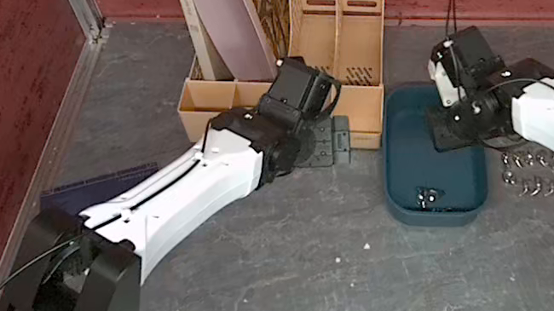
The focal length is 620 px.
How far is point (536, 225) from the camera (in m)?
0.962
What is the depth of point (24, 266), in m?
0.441
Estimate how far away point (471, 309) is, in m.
0.880
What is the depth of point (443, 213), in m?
0.968
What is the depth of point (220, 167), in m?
0.575
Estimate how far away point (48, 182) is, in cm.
103.9
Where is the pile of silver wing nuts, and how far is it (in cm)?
(425, 197), 97.8 cm
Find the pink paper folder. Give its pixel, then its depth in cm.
(239, 36), 102.4 cm
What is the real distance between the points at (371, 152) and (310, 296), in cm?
26.0
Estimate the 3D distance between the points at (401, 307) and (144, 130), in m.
0.530
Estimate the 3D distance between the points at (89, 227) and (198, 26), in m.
0.497
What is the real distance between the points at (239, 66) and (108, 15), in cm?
41.9
